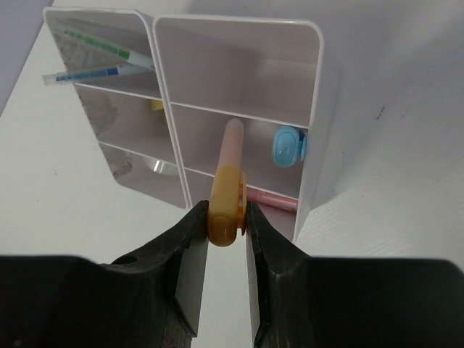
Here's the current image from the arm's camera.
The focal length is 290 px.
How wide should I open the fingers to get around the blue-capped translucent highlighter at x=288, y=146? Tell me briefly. Probably around 19 millimetres.
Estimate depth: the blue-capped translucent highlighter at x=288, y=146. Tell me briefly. That's 158 millimetres.
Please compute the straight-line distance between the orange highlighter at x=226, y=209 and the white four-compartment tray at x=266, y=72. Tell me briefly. I get 177 millimetres.
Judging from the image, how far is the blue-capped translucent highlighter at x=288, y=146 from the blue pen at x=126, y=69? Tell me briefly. Roughly 156 millimetres in a straight line.
